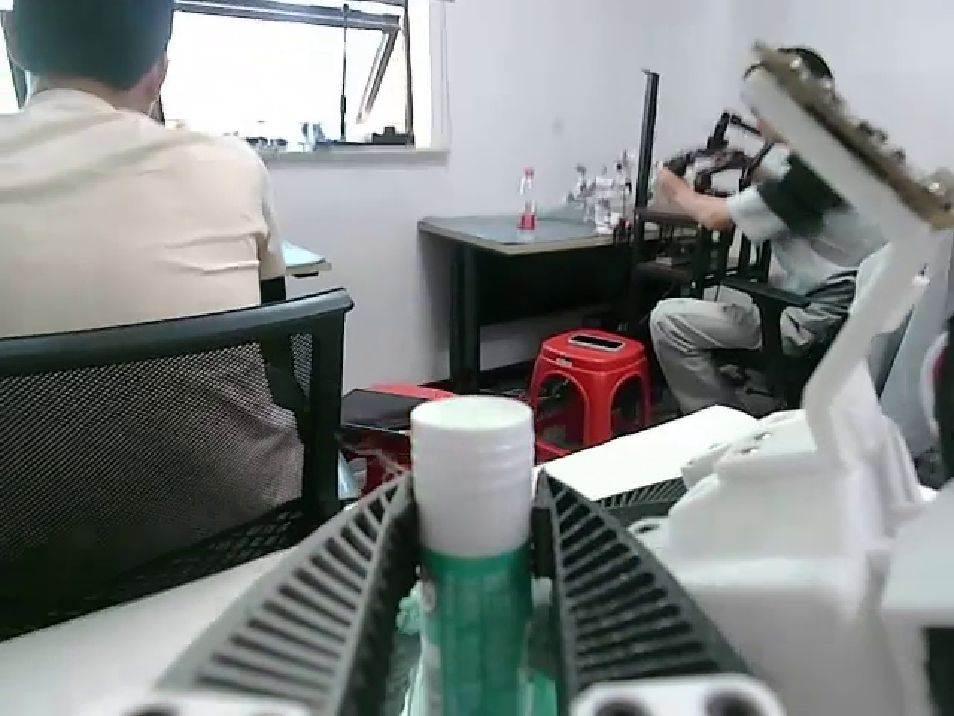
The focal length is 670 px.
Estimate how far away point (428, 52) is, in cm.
234.7
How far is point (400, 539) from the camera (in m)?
0.111
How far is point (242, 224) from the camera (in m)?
0.805
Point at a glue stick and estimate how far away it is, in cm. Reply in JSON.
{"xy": [471, 443], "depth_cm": 11.1}
